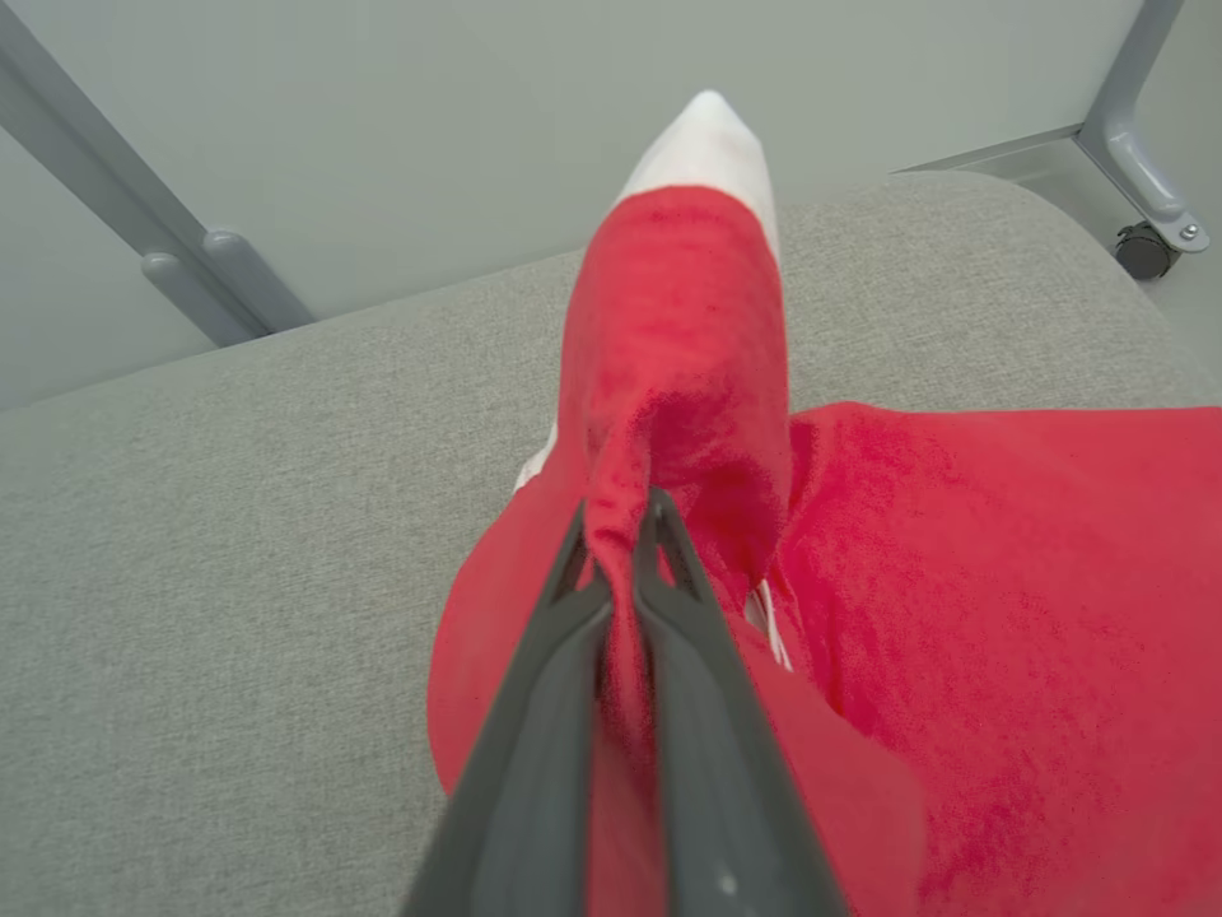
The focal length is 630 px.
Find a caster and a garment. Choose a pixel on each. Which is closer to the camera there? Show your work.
Caster: pixel (1142, 250), depth ≈ 66.8 cm
Garment: pixel (997, 573), depth ≈ 19.2 cm
Comparison: 19.2 < 66.8
Closer to the camera: garment
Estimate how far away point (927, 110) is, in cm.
64.3
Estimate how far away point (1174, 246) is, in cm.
64.3
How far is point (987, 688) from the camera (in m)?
0.173
